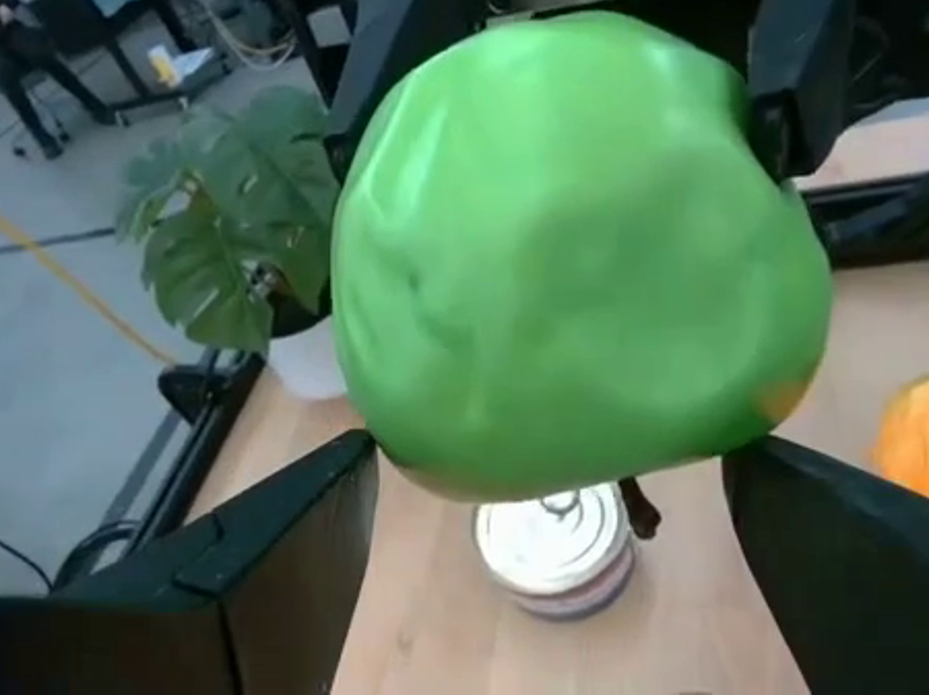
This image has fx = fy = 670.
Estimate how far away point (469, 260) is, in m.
0.078
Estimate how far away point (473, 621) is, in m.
0.361
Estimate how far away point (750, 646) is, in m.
0.311
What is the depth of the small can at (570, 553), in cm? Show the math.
True span ≈ 7.5 cm
Endpoints: (485, 568), (633, 543)
Span in the image = √((633 − 485)² + (568 − 543)²) = 150 px
Distance from the camera = focal length × true span / span in the image = 670 × 7.5 / 150 = 33.5 cm
